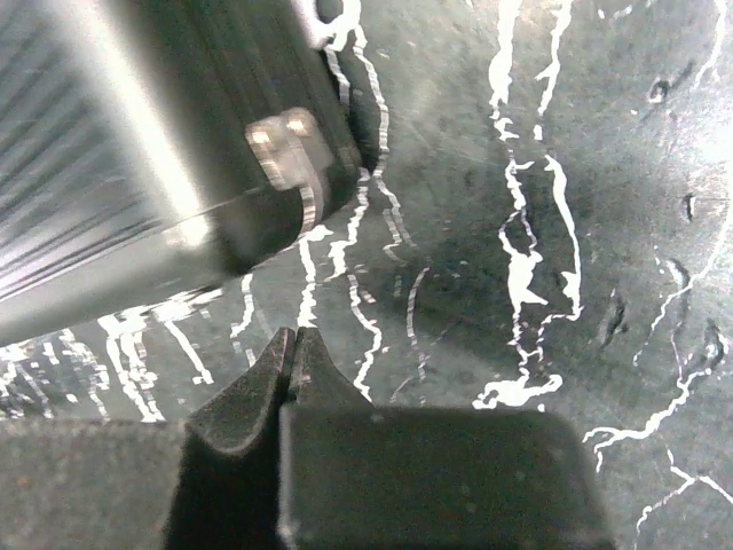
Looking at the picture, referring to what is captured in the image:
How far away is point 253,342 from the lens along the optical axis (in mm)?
198

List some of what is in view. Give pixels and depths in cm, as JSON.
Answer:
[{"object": "silver fitting", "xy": [288, 149], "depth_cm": 10.2}]

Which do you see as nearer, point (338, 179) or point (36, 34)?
point (36, 34)

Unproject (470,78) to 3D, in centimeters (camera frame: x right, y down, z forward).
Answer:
(2.5, -4.7, 12.2)

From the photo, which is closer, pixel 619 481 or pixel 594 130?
pixel 594 130

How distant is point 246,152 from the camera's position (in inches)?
3.66

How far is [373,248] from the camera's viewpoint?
155 millimetres

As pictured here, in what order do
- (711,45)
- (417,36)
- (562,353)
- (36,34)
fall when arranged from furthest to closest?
(562,353)
(417,36)
(711,45)
(36,34)

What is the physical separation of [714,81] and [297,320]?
0.440ft

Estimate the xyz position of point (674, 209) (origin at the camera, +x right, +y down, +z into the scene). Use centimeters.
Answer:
(6.8, -1.5, 11.7)

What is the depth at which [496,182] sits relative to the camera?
13.1cm

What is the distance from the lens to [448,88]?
0.125 metres

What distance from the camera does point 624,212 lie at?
12.1 centimetres

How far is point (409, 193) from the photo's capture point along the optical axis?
142 millimetres

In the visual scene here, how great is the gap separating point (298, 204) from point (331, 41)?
55 mm

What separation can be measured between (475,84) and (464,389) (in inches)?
3.66

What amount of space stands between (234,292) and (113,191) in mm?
103

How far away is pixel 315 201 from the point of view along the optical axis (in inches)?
4.28
